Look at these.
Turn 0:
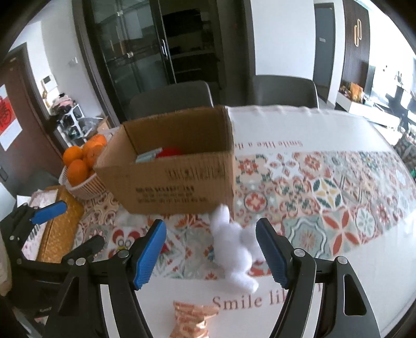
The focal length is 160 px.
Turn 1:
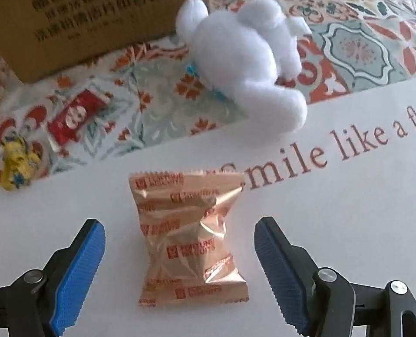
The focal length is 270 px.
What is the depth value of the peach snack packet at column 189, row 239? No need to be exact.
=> 141 mm.
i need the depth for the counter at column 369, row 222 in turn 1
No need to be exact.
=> 164 mm.
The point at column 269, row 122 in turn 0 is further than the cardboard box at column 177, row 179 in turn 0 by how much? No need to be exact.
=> 271 mm.
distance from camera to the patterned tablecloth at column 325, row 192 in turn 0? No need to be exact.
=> 303 mm.
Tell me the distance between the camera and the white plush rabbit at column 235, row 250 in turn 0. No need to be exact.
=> 211 mm.
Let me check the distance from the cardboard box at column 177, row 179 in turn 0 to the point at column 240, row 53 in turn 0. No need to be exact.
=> 1540 mm.
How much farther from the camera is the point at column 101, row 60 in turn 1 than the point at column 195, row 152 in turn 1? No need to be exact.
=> 56 mm.
